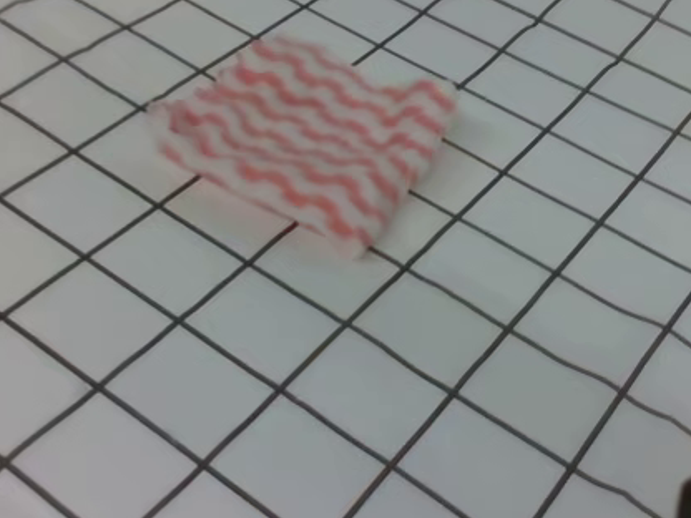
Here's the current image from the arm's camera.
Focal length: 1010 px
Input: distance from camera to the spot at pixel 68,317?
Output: Approximately 35.9 centimeters.
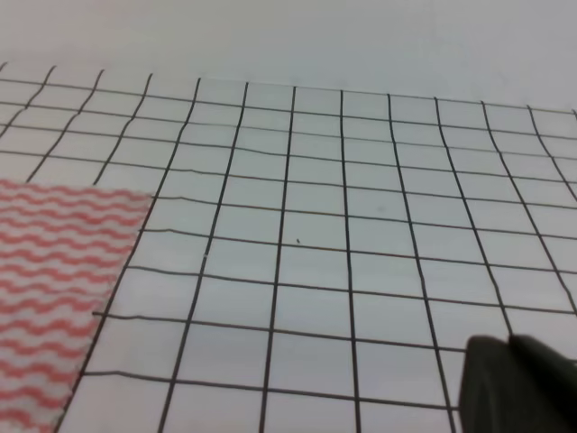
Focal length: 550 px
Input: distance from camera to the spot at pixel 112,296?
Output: Approximately 32.8 centimeters.
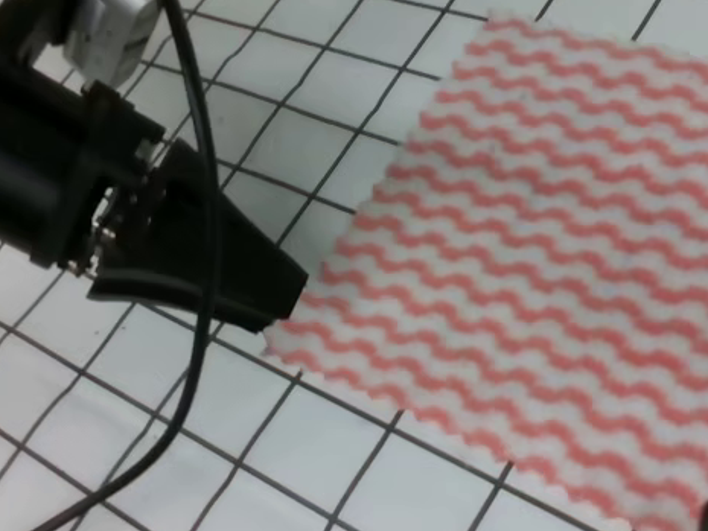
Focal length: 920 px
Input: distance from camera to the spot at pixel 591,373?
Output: Approximately 32.7 centimeters.
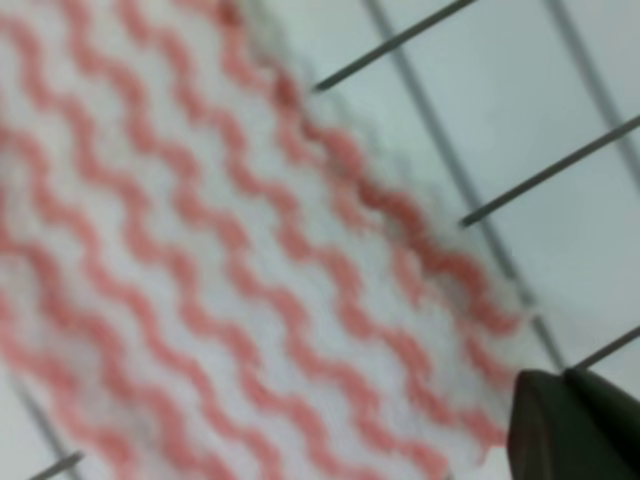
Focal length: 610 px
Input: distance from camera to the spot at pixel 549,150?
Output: Approximately 16.1 centimeters.
